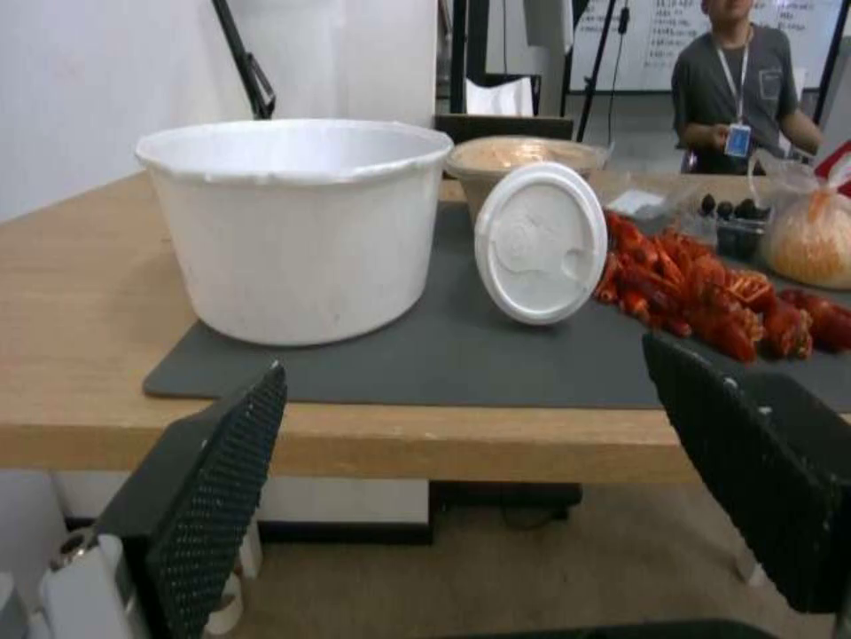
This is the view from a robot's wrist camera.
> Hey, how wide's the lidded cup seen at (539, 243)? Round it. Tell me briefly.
I'd estimate 9 centimeters.
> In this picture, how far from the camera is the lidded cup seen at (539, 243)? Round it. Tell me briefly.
It's 30 centimeters away.
